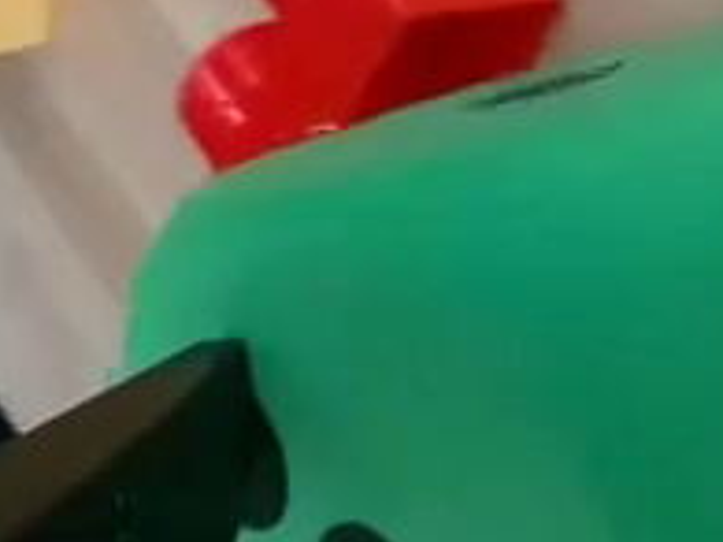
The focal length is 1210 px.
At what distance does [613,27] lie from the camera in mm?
166

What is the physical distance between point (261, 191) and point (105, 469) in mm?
36

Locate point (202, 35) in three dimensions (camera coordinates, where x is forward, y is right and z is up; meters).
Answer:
(0.229, -0.028, 0.043)

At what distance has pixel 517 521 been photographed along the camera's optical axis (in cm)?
9.4

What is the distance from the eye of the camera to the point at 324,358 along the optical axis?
104 mm

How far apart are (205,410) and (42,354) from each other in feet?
0.731

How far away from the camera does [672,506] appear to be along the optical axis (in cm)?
8.6

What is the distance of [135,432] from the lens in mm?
89

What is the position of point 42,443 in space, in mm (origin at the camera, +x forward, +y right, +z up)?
(88, -21, -12)

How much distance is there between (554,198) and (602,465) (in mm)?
20

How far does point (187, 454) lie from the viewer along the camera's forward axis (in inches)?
3.74

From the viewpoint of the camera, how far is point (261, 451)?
0.368 feet

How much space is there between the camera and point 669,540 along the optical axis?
3.38 inches

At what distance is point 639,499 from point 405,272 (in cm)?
2.5

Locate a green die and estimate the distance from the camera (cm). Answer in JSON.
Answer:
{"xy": [643, 410], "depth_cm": 8.5}
